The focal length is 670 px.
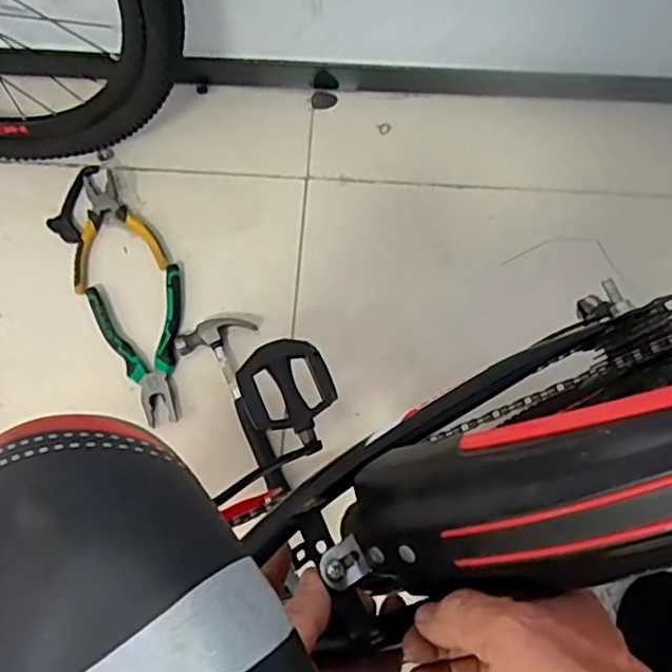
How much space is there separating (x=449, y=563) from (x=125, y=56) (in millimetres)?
623

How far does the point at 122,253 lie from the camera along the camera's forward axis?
2.687 feet

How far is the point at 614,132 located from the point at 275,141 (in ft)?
1.360

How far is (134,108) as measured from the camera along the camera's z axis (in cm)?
76.6

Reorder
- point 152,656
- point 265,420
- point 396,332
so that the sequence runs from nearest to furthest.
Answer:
point 152,656
point 265,420
point 396,332

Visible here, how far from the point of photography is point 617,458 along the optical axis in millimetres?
255

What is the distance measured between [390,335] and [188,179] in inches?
12.74

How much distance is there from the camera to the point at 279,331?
80.0 centimetres

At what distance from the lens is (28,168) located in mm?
845

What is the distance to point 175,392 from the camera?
0.786m

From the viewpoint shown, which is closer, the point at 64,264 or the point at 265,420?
the point at 265,420

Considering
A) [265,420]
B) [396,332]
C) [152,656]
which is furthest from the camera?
[396,332]

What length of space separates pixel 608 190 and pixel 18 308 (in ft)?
2.383

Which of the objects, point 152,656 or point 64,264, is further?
point 64,264

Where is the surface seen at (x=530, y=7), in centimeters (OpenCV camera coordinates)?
(20.0, -33.6, 67.7)

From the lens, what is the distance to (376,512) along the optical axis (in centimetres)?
34.9

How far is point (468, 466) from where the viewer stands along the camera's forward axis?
0.297 meters

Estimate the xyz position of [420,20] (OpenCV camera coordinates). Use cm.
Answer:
(9.3, -34.8, 73.0)

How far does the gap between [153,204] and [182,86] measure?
6.37 inches

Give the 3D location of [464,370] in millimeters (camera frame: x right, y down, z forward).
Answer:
(150, 40, 778)

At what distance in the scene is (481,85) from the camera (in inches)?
31.76

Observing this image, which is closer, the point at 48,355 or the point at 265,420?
the point at 265,420

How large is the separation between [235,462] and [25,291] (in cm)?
33.8
